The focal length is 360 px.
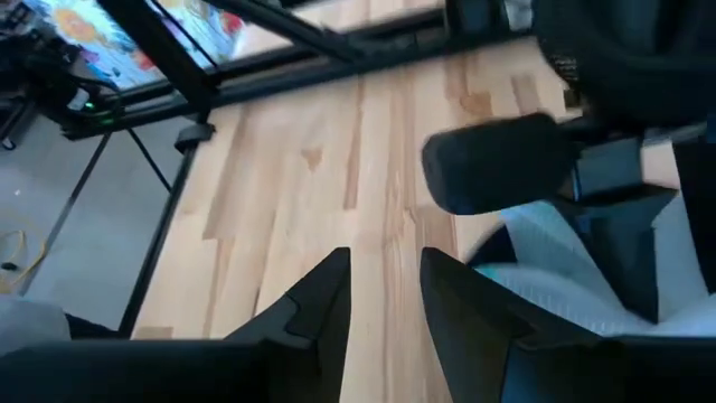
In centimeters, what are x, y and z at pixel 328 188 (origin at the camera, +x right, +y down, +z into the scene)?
(-2.9, -1.5, 37.5)

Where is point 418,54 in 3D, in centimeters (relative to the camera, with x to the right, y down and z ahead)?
(7.3, -17.4, 42.4)

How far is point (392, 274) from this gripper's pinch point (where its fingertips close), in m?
0.199

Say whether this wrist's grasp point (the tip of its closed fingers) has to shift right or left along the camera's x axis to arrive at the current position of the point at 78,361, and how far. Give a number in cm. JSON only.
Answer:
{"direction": "left", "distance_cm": 3.7}

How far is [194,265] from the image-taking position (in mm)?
377

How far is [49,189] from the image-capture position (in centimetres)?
214.2

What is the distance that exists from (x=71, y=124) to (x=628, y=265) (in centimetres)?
69.2

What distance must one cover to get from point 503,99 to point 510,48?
0.074 m

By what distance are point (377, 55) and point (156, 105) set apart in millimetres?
322

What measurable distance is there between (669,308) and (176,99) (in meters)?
0.550

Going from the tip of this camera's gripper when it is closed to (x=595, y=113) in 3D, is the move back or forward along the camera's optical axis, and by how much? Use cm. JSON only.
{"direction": "forward", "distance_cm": 2.9}

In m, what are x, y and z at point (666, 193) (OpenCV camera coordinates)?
(0.107, -0.003, 0.124)

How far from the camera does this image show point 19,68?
47.4 cm

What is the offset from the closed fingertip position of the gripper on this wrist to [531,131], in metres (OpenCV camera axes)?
(0.046, -0.042, 0.008)

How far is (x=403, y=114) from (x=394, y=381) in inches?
10.35

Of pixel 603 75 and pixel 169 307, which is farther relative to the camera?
pixel 169 307

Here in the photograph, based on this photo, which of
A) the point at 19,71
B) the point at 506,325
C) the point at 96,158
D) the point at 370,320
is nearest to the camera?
the point at 506,325

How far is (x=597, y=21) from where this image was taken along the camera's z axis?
0.124 meters

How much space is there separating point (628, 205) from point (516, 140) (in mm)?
53

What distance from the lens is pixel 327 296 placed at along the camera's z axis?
72 millimetres

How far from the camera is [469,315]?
0.234 ft

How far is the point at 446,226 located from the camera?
309 millimetres

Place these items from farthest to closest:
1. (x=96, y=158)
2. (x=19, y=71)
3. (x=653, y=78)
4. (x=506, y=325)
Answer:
(x=96, y=158)
(x=19, y=71)
(x=653, y=78)
(x=506, y=325)

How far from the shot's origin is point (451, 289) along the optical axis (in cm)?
7.9

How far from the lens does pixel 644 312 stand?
15.4 centimetres

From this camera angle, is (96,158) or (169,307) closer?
(169,307)
